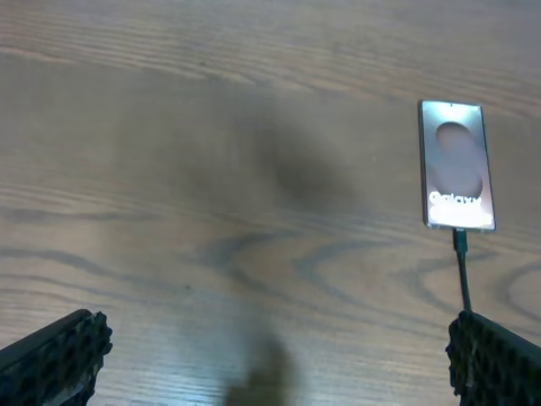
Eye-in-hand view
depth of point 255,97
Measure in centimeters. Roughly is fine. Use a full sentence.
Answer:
The distance between the lens and point 255,97 is 44 cm.
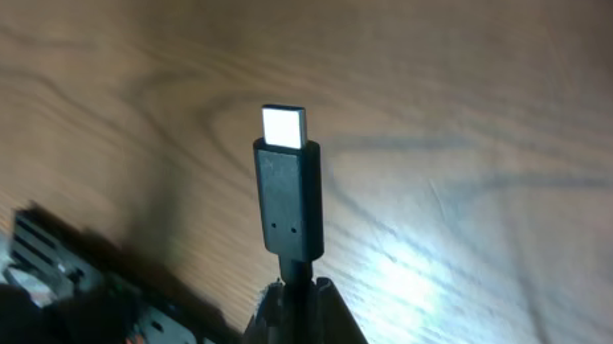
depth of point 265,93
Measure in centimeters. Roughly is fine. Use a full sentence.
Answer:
The distance between the lens and point 265,93 is 33 cm.
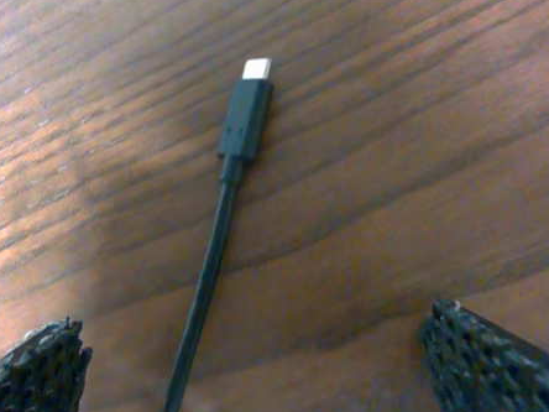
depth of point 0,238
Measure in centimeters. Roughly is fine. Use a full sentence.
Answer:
The distance between the lens and point 0,238 is 12 cm.
